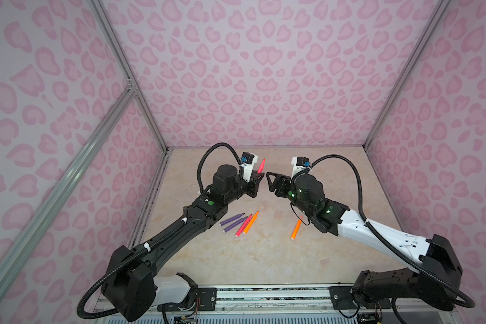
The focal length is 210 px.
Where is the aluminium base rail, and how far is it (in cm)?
(303, 293), 76.8 cm
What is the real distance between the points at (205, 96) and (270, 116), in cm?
34.4
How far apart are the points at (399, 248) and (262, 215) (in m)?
0.583
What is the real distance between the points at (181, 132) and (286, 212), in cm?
71.8
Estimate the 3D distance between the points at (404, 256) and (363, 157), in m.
0.871
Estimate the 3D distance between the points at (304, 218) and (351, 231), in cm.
43.1
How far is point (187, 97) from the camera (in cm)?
102.5
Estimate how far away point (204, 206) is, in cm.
57.3
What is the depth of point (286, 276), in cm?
80.4
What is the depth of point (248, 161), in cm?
65.4
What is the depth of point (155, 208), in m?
0.994
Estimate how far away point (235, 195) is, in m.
0.650
